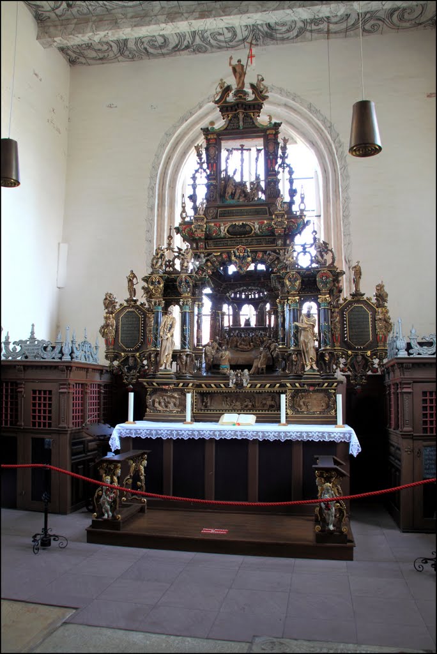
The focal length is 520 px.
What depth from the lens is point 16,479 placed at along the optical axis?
8117mm

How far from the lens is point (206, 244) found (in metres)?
8.89

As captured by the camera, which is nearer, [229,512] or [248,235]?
[229,512]

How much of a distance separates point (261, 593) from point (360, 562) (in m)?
1.45

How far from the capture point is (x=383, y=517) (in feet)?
25.4

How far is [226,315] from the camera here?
30.8ft

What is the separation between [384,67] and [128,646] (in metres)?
13.0

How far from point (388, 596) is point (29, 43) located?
509 inches

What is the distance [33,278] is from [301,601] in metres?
9.62

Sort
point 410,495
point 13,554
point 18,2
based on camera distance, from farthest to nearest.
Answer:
point 18,2
point 410,495
point 13,554

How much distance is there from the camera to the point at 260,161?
9.41 metres

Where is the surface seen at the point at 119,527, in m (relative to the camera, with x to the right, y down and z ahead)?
(-1.18, 2.37, 6.21)

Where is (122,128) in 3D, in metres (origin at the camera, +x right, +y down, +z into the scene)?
(-2.48, -5.12, 13.49)

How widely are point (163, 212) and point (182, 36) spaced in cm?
440

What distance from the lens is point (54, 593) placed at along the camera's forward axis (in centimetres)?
466

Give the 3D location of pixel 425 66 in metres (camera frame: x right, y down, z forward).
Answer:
(4.87, -6.14, 12.32)

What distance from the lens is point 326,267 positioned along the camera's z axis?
8.30 m

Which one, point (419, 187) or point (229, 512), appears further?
point (419, 187)

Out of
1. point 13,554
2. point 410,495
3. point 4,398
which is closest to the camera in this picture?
point 13,554

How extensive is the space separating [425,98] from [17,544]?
40.2 feet

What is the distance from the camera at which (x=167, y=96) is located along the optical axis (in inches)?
528

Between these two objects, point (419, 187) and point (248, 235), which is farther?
point (419, 187)

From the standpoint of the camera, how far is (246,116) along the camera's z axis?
9.15 metres
